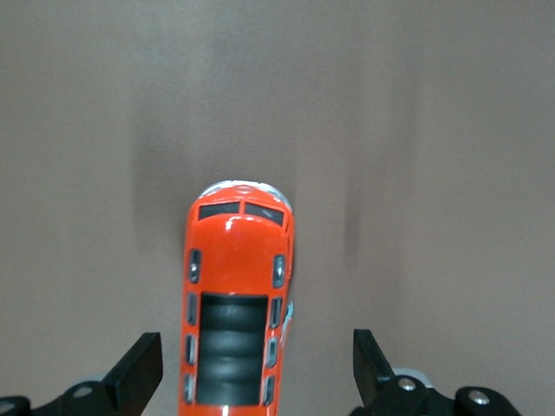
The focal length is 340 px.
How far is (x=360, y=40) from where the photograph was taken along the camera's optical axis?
0.569 feet

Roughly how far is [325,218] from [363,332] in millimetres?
63

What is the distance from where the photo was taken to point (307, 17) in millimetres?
170

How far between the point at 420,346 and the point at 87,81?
23.3 centimetres

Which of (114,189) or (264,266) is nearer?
(264,266)

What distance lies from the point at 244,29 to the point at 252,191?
0.085 meters

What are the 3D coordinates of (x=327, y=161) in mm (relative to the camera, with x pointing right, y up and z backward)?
(25, 27, -180)

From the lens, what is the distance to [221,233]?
138mm

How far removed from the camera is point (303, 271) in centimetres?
18.7

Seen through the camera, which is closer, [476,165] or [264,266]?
[264,266]

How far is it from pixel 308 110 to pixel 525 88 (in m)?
0.123

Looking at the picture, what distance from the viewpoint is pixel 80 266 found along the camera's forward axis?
0.574 ft

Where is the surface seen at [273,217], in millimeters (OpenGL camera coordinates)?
(-3, -3, -143)

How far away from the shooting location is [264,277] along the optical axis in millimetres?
141

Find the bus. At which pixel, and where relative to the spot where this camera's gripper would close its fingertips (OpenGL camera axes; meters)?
(235, 304), offset (-0.008, 0.023, 0.024)

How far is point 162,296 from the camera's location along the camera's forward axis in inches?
7.14

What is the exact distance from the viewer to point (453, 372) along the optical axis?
20.6cm
